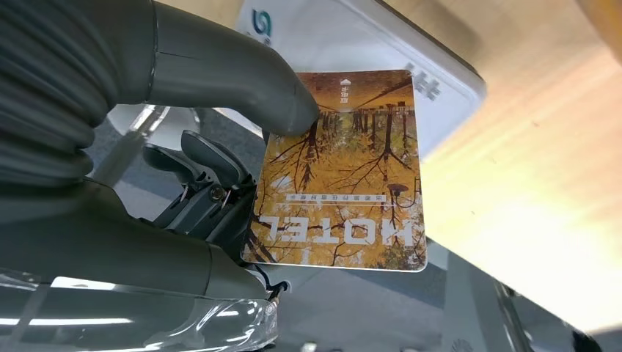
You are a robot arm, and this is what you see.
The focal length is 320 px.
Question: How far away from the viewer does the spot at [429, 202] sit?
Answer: about 253 millimeters

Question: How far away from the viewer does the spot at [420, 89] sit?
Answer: about 153 millimeters

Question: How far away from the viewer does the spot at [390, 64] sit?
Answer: about 146 millimeters

